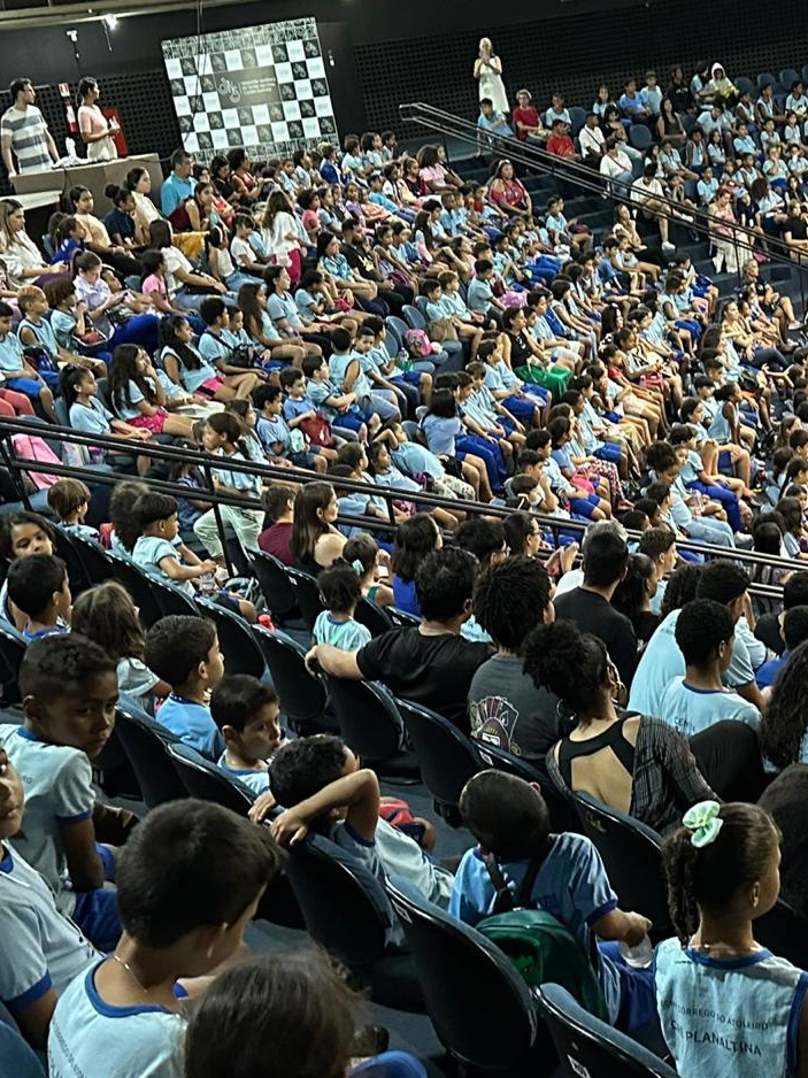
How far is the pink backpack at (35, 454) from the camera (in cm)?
728.1
